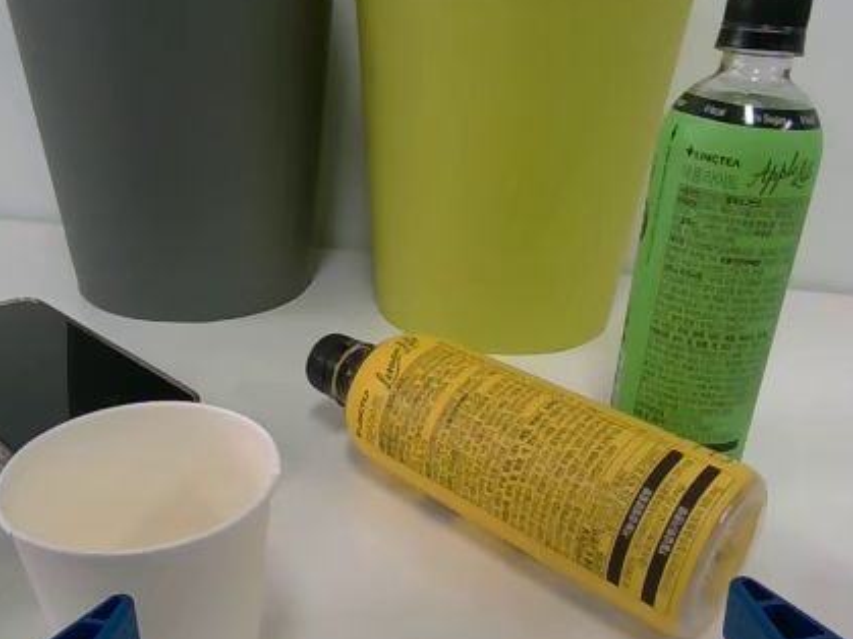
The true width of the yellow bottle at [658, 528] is 0.059 m.
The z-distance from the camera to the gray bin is 0.428 m.
